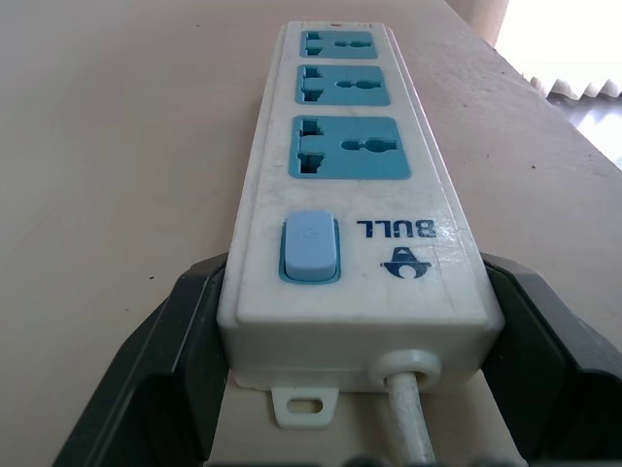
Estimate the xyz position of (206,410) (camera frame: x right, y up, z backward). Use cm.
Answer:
(-1.9, -3.3, -7.0)

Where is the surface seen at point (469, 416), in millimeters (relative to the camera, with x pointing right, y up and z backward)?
(38, -44, -91)

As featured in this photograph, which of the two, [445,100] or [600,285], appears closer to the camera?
[600,285]

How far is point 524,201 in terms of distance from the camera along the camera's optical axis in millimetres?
148

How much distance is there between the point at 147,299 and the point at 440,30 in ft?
0.904

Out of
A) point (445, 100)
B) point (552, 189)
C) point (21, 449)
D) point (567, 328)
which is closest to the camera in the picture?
point (567, 328)

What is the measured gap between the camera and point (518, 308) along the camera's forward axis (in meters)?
0.072

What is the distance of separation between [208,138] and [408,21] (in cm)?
20.6

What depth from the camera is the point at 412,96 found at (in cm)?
13.8

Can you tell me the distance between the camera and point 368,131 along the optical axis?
11.9 cm

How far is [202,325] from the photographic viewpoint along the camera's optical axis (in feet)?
0.224

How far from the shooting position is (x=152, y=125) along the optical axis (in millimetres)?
180

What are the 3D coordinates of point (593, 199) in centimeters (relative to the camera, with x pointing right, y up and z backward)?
(11.2, 1.4, -15.0)

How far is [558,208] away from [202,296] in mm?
138

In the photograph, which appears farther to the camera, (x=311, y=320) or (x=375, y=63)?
(x=375, y=63)

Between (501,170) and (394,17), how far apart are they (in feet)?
0.649

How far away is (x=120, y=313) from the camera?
0.109 metres

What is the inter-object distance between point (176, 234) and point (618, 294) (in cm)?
14.4

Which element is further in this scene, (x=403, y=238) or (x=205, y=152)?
(x=205, y=152)

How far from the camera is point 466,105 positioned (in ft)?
0.662

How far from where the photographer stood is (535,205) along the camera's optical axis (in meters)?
0.147

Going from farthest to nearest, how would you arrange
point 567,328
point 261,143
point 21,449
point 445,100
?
point 445,100
point 261,143
point 21,449
point 567,328

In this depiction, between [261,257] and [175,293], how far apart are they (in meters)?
0.019
